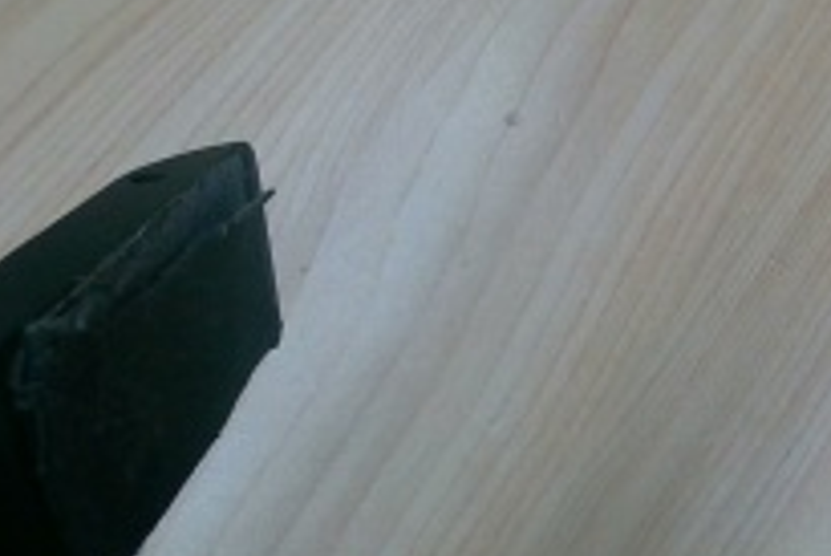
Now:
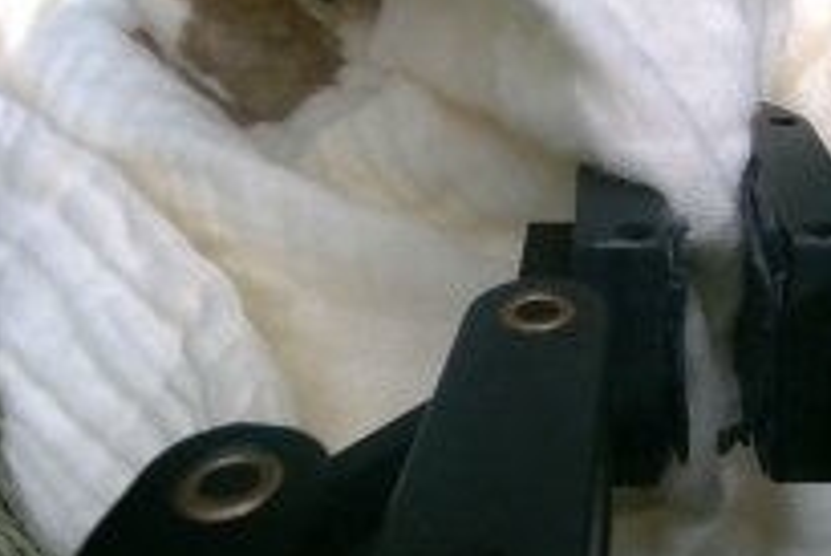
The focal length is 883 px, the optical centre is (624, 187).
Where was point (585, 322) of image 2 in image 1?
on the gripper
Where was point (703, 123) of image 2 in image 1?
out of view
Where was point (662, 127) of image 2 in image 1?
out of view
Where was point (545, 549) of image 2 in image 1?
on the gripper
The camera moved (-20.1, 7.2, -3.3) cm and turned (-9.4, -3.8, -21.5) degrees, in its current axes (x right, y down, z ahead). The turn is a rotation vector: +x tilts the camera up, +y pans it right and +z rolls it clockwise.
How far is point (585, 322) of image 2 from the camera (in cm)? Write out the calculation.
Same point in image 1: it moves with the camera, so can't triangulate
Estimated depth ≈ 7.4 cm
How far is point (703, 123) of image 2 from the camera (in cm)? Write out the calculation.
Same point in image 1: out of view, so can't triangulate
Estimated depth ≈ 9.8 cm
